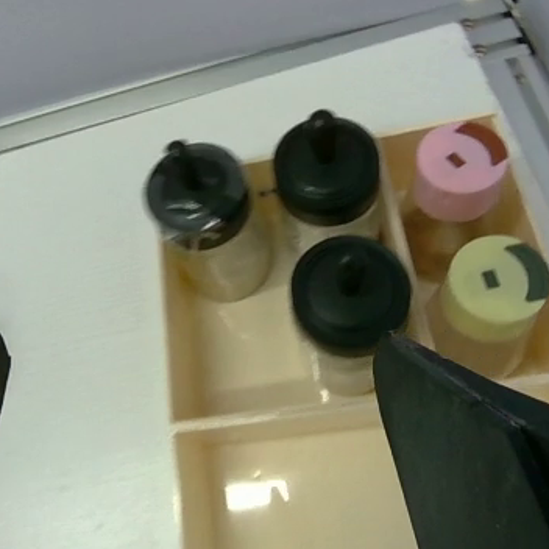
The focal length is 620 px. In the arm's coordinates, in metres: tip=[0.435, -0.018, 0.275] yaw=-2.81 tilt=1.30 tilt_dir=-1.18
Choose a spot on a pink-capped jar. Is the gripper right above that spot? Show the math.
Pink-capped jar: pixel (457, 169)
Spot straight below the gripper: (290, 467)
Offset right in the image ≈ 0.110 m
Offset up in the image ≈ 0.139 m
Image right, in the arm's axes = (cos(yaw), sin(yaw)) = (cos(-2.81), sin(-2.81)) = (-0.946, -0.326)
Image up, in the arm's axes = (-sin(yaw), cos(yaw)) = (0.326, -0.946)
Move = offset right × image right + offset up × image up = 0.110 × (-0.946, -0.326) + 0.139 × (0.326, -0.946) = (-0.059, -0.167) m
New position = tip + move = (0.435, -0.018) + (-0.059, -0.167) = (0.376, -0.185) m
Distance to move = √((-0.059)² + (-0.167)²) = 0.177 m
Lined up (within 0.02 m)? 0.177 ≥ 0.02, so no
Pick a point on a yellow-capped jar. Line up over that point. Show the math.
Yellow-capped jar: pixel (492, 286)
Spot straight below the gripper: (290, 467)
Offset right in the image ≈ 0.114 m
Offset up in the image ≈ 0.070 m
Image right, in the arm's axes = (cos(yaw), sin(yaw)) = (cos(-2.81), sin(-2.81)) = (-0.946, -0.326)
Image up, in the arm's axes = (-sin(yaw), cos(yaw)) = (0.326, -0.946)
Move = offset right × image right + offset up × image up = 0.114 × (-0.946, -0.326) + 0.070 × (0.326, -0.946) = (-0.085, -0.103) m
New position = tip + move = (0.435, -0.018) + (-0.085, -0.103) = (0.350, -0.121) m
Distance to move = √((-0.085)² + (-0.103)²) = 0.134 m
Lined up to begin with (within 0.02 m)? 0.134 ≥ 0.02, so no
